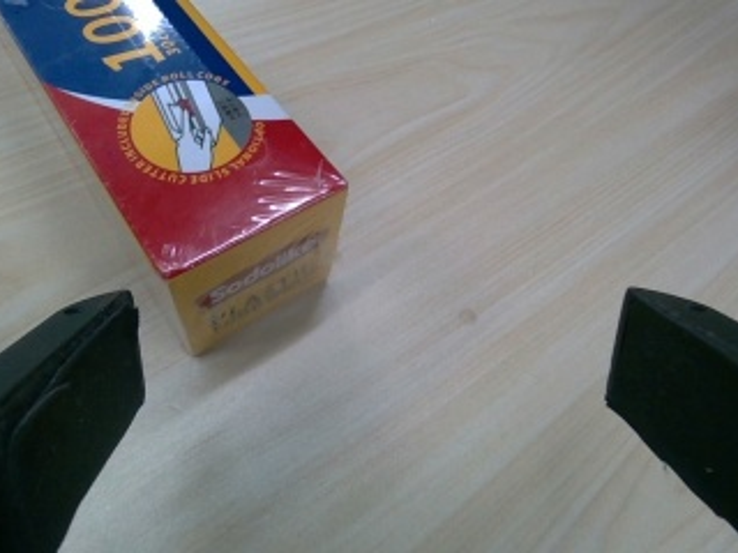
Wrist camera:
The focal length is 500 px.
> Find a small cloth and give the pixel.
no small cloth in view
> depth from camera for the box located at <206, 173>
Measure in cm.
11.7 cm
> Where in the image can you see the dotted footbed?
no dotted footbed in this image
